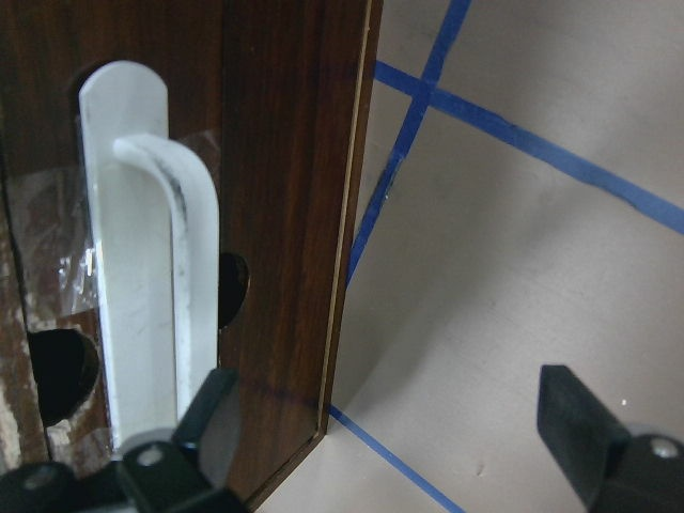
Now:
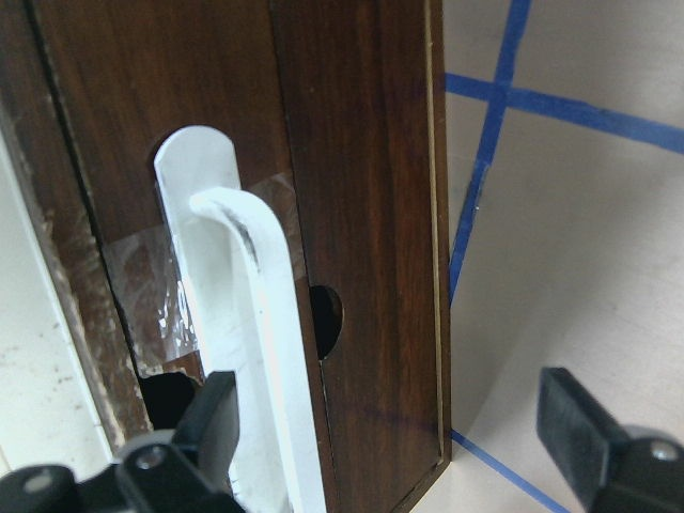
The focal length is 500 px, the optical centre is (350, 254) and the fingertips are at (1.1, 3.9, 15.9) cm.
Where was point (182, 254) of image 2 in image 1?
[95, 201]
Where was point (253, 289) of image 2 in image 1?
[176, 249]
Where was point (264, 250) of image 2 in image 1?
[195, 209]
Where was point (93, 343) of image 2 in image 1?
out of view
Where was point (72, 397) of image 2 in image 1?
out of view
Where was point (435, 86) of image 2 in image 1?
[365, 71]
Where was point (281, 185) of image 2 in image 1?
[208, 143]
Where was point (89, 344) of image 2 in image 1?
out of view
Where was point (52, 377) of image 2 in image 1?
out of view
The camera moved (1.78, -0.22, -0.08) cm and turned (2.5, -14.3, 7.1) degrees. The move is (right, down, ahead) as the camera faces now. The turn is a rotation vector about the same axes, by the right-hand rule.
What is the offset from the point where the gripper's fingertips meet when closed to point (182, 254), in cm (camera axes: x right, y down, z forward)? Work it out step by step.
Match in image 1: (95, 201)
Lens distortion: small
Corrected for the turn = (95, 201) rotated by (-2.5, 14.3, -7.1) degrees = (235, 248)
Parallax in x = 235 - 182 = 53 px
Pixels from centre = 235 - 350 = -115 px
Depth = (focal length * move right - pixels from centre * move ahead) / parallax = (500 * 1.78 - (-115) * (-0.08)) / 53 = (890 - 9.2) / 53 = 880.8 / 53 = 16.6 cm
Right of the camera = (x - centre x) * depth / focal length = (182 - 350) * 16.6 / 500 = -5.6 cm
Down from the camera = (y - centre y) * depth / focal length = (254 - 254) * 16.6 / 500 = 0.0 cm
Offset = (right, down, depth) - fingertips = (-5.6, 0.0, 16.6) - (1.1, 3.9, 15.9) = (-6.7, -3.9, 0.7) cm
If I closed now, would that point be between the fingertips? no
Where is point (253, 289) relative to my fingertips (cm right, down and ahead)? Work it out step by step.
Match in image 1: (176, 249)
Lens distortion: small
Corrected for the turn = (176, 249) rotated by (-2.5, 14.3, -7.1) degrees = (309, 284)
Parallax in x = 309 - 253 = 56 px
Pixels from centre = 309 - 350 = -41 px
Depth = (focal length * move right - pixels from centre * move ahead) / parallax = (500 * 1.78 - (-41) * (-0.08)) / 56 = (890 - 3.28) / 56 = 886.72 / 56 = 15.8 cm
Right of the camera = (x - centre x) * depth / focal length = (253 - 350) * 15.8 / 500 = -3.1 cm
Down from the camera = (y - centre y) * depth / focal length = (289 - 254) * 15.8 / 500 = 1.1 cm
Offset = (right, down, depth) - fingertips = (-3.1, 1.1, 15.8) - (1.1, 3.9, 15.9) = (-4.2, -2.8, -0.1) cm
If I closed now, would that point be between the fingertips? no
